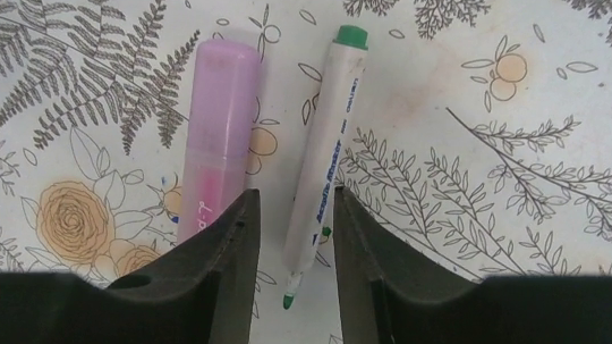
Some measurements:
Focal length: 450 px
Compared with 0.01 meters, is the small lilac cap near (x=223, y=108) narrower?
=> no
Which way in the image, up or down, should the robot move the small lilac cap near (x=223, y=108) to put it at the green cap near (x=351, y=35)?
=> up
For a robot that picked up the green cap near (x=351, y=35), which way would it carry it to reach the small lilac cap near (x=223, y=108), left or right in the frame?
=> left
